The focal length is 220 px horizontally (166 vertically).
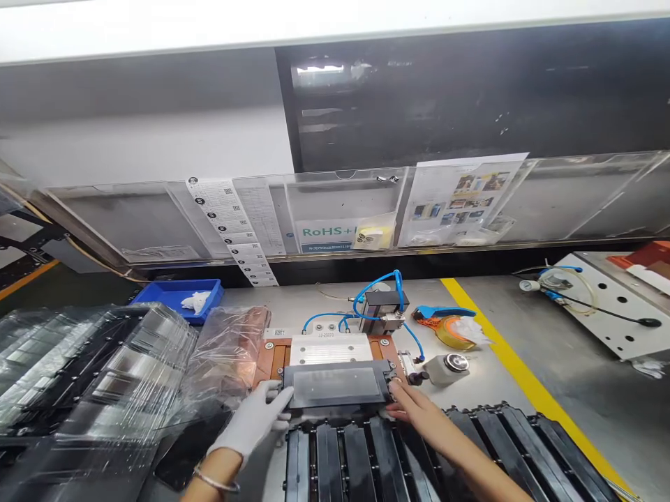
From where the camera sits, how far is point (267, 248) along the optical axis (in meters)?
0.61

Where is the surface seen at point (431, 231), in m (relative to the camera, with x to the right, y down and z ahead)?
(0.246, -0.065, 0.599)

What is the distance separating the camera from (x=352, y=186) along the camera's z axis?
475 mm

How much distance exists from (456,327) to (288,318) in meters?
0.45

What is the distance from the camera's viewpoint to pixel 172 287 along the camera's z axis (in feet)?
2.45

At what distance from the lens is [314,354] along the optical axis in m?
0.46

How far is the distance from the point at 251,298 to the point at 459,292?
69.9cm

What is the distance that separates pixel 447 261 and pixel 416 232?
4.007ft

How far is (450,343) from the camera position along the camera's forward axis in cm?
58.8

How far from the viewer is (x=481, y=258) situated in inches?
66.40

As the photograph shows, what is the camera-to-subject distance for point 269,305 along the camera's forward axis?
0.70 meters

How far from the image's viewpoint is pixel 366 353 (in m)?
0.46

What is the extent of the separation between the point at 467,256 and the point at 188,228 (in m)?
1.76

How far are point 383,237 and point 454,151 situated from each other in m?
0.27

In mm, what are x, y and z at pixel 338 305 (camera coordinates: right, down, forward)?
(9, 234, 721)

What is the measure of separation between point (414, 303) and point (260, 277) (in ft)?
1.65

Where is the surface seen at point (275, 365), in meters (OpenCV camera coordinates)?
(-0.127, 0.322, 0.457)

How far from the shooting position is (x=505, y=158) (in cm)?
46.3
